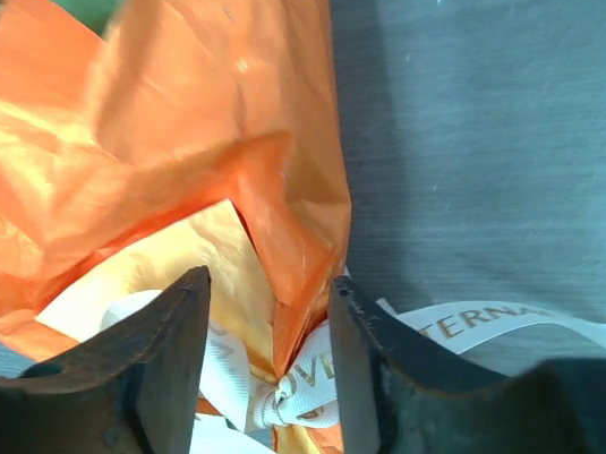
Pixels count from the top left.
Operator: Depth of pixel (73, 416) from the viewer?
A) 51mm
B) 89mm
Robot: A) 51mm
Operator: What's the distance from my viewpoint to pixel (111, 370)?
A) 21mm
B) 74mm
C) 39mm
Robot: B) 74mm
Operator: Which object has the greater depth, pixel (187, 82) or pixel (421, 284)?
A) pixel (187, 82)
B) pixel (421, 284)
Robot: B) pixel (421, 284)
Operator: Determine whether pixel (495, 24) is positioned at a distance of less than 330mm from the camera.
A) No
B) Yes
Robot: B) Yes
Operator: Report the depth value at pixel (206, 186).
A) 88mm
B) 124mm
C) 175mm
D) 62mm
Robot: C) 175mm
